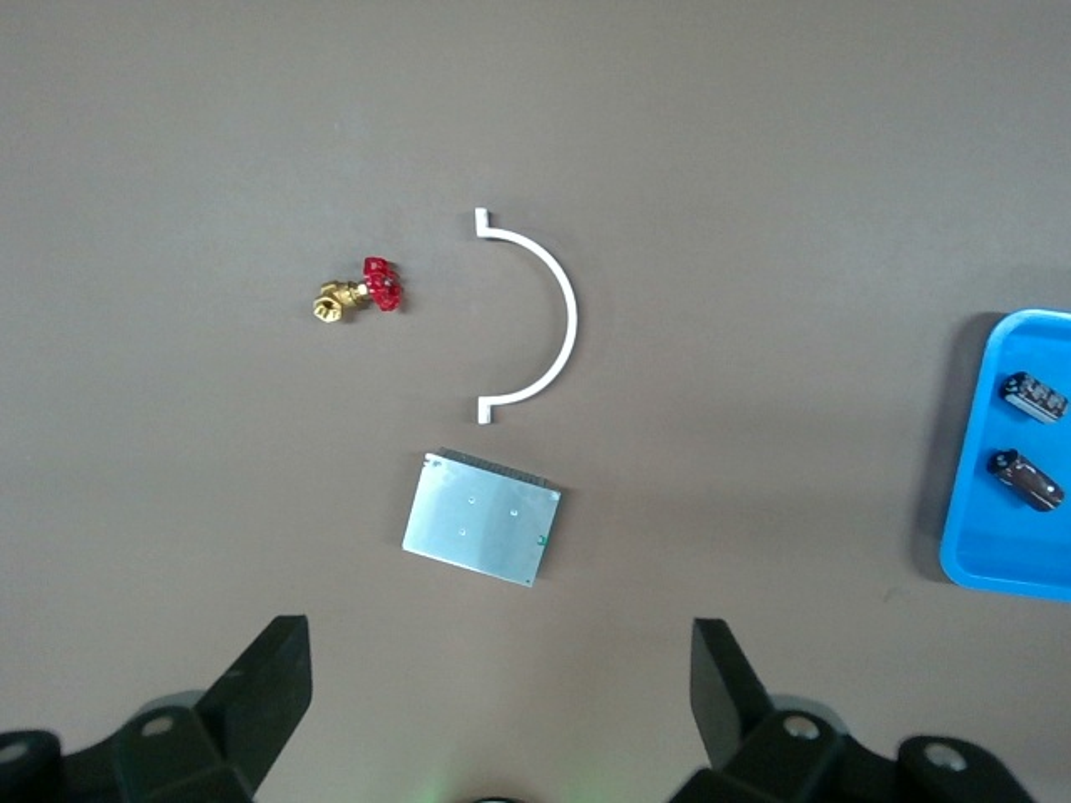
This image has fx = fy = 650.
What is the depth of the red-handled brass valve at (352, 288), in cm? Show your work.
Real span ≈ 7.4 cm
Edges: (319, 296), (399, 279)
Span in the image = √((399 - 319)² + (296 - 279)²) = 82 px
Distance from the camera = focal length · real span / span in the image = 650 · 7.4 / 82 = 58.7 cm
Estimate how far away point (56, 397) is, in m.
0.650
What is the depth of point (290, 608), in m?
0.671
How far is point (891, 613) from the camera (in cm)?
64.4
